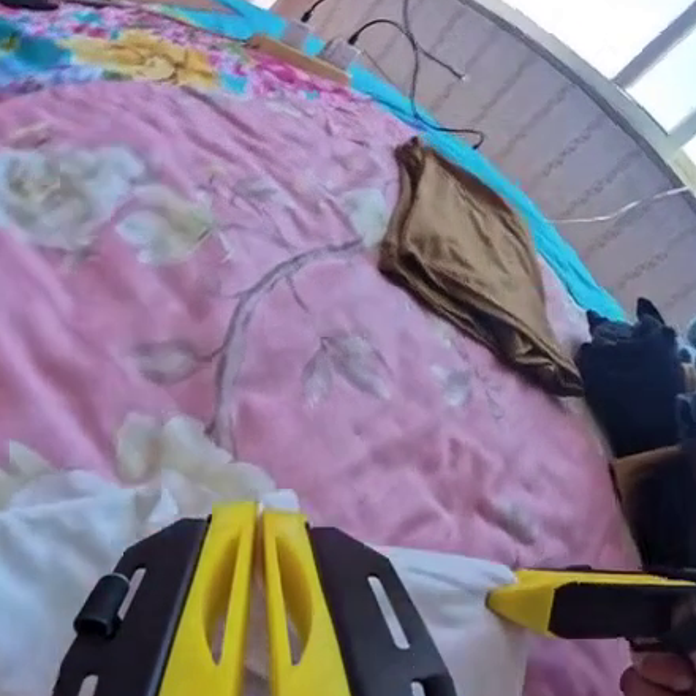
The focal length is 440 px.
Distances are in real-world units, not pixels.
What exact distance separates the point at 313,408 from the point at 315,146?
1.393 feet

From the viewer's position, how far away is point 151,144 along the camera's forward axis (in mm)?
392

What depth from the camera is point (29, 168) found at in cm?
29.4

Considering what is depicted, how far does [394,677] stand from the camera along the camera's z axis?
0.206 feet

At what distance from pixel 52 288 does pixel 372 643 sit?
0.882ft

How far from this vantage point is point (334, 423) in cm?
30.0

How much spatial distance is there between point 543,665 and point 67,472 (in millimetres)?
355

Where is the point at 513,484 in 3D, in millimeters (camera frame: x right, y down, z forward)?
(149, 111, 373)

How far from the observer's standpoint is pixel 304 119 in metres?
0.66

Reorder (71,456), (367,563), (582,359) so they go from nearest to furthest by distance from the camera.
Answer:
1. (367,563)
2. (71,456)
3. (582,359)

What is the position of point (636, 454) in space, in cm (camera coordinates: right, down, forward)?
(37.0, 10.4, 50.4)

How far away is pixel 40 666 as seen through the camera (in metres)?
0.12

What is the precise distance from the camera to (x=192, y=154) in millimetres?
415

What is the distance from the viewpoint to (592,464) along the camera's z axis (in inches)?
19.40

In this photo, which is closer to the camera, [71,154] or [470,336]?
[71,154]

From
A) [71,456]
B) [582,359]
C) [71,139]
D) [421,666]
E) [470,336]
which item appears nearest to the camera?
[421,666]

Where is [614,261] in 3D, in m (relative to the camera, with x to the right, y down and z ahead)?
(0.998, -0.387, 1.594)

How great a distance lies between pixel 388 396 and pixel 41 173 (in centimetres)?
32.3

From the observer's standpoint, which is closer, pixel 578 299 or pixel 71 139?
pixel 71 139

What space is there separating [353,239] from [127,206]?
0.721ft

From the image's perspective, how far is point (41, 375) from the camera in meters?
0.21

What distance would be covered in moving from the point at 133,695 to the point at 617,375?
63.6 cm

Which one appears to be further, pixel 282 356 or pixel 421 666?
pixel 282 356
